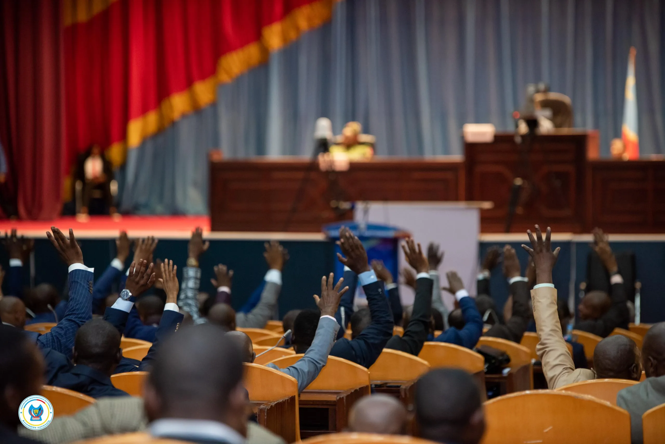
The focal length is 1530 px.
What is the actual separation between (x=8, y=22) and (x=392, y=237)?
9.93m

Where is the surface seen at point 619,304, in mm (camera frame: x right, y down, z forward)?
(1616, 464, 8633)

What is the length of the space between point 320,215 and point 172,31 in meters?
9.43

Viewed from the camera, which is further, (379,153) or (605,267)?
(379,153)

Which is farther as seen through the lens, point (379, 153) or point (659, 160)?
point (379, 153)

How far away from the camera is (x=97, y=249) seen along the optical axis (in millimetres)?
14422

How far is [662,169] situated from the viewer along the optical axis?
14.3m

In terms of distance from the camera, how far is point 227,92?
23969 millimetres

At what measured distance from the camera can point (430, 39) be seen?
23734 millimetres

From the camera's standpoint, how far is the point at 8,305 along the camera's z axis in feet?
22.6

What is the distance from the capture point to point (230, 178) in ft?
50.3

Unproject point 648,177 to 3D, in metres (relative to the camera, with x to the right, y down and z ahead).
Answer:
(2.95, -0.41, 14.29)

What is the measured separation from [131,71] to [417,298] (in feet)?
57.6

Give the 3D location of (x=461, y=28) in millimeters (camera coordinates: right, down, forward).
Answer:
(1993, -2993, 23687)

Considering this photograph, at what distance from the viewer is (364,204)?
41.0 ft

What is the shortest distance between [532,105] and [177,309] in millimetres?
11758

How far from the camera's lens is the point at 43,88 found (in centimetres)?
1995

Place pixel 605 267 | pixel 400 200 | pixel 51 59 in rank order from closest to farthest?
pixel 605 267
pixel 400 200
pixel 51 59

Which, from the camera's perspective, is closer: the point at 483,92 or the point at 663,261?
the point at 663,261

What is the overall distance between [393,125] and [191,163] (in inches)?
127

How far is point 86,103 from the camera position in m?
24.0

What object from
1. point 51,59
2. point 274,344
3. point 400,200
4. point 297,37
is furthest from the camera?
point 297,37

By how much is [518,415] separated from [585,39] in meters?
19.5
